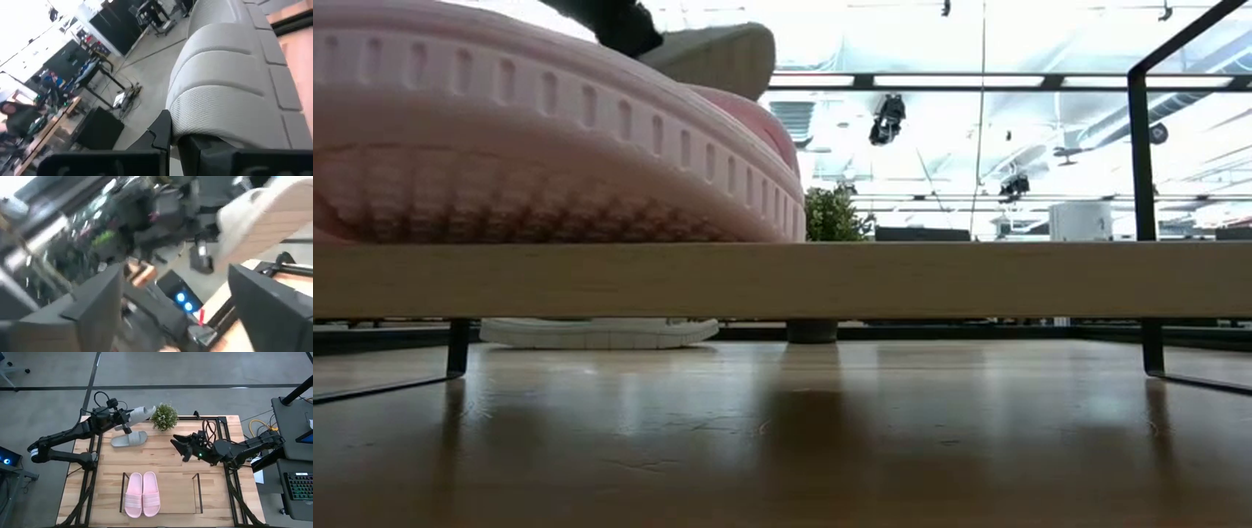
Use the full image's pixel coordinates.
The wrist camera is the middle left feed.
From the fingertips, the distance to the lifted slide at <279, 208> comes to 22.6 cm.
